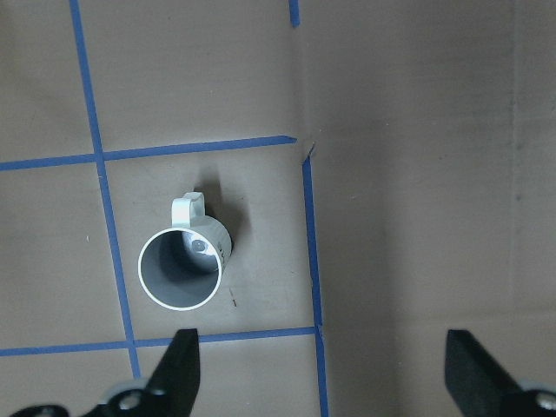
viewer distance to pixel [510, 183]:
466 mm
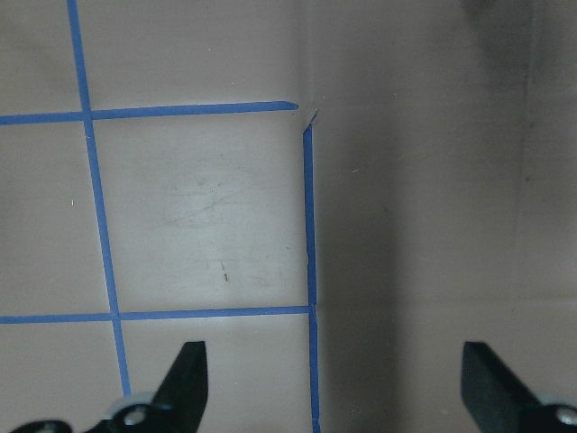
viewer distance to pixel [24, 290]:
491 mm
